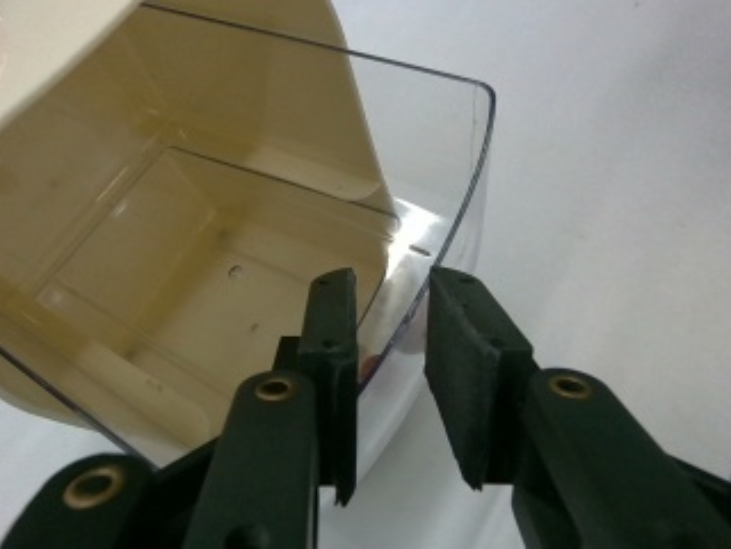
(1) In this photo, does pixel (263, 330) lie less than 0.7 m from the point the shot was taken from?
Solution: yes
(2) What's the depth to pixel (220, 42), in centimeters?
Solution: 17.6
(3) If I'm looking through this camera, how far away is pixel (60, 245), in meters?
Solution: 0.244
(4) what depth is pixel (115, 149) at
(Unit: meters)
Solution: 0.252
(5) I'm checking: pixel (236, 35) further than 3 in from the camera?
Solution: yes
